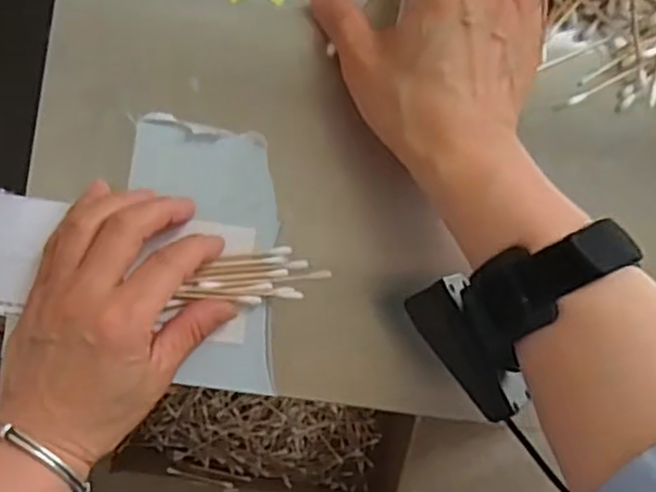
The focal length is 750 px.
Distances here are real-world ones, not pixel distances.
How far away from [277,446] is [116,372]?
20.91 inches

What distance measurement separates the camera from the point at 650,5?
43.4cm

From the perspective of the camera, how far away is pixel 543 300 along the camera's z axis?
1.032 feet

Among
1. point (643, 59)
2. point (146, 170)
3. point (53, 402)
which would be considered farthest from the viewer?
point (643, 59)

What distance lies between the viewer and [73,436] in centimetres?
33.4

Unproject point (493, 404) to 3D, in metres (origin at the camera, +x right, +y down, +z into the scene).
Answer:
(0.077, 0.075, 0.360)

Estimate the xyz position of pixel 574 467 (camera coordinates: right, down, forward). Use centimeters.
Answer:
(9.6, 8.7, 30.2)

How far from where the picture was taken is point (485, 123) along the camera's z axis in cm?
35.5

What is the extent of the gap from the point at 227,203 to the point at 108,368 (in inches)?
4.46

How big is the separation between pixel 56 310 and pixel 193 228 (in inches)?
3.37

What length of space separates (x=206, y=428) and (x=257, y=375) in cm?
45.6

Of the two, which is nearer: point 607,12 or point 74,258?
point 74,258

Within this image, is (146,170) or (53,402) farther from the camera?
(146,170)

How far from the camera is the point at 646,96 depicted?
43.9 centimetres

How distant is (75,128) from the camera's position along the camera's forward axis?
15.17 inches

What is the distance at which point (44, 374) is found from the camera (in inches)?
13.13

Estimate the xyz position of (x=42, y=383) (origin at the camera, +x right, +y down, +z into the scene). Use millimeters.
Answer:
(-133, 64, 333)

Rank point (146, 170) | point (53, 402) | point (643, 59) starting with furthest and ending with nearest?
point (643, 59)
point (146, 170)
point (53, 402)

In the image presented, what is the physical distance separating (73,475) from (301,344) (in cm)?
13.7

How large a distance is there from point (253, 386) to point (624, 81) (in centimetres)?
27.1

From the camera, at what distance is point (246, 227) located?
1.311ft

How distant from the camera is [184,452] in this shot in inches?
32.46
